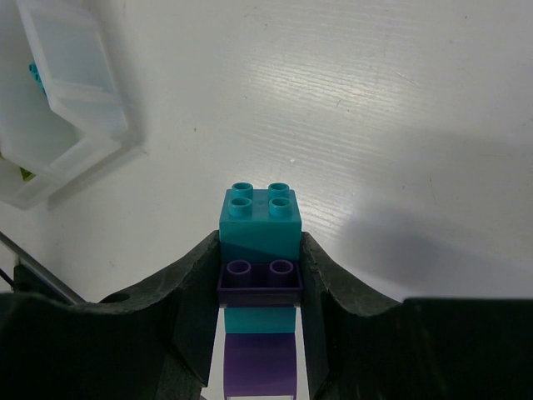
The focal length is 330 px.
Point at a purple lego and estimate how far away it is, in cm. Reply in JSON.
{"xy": [260, 360], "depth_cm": 14.1}
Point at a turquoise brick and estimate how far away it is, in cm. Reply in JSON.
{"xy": [241, 320], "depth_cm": 14.0}
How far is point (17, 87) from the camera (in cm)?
37.1
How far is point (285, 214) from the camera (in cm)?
12.9
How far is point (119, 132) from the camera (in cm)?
34.6
